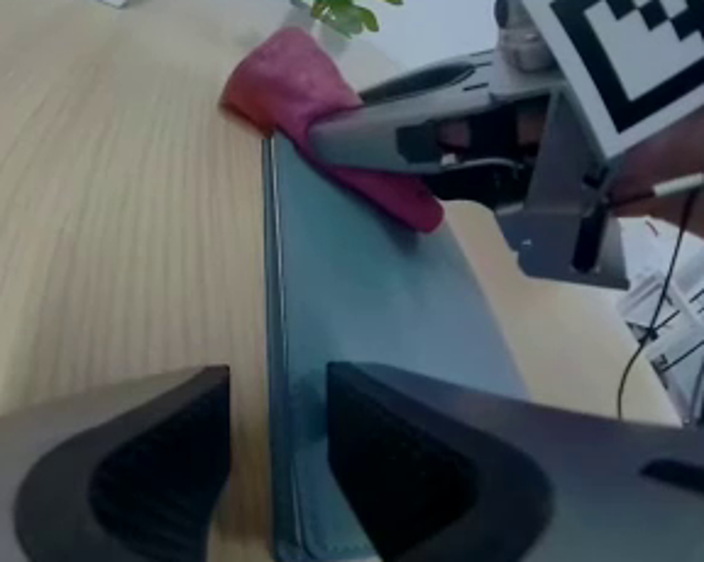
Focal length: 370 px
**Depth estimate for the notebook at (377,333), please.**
about 16.6cm

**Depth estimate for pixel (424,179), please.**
about 21.6cm

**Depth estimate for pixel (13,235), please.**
about 9.2cm

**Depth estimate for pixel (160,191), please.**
about 14.6cm

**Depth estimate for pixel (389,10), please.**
about 76.7cm

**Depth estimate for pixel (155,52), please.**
about 20.3cm

